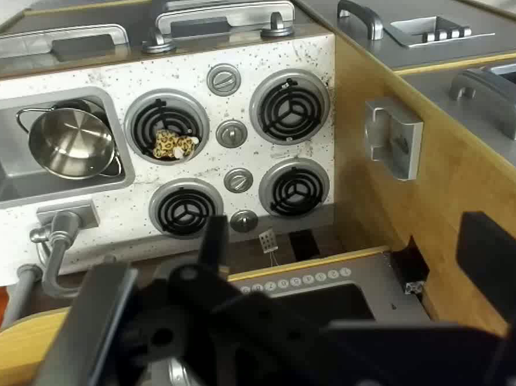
What's the silver pot's width? Report lengths in inches. Number only.
5.1
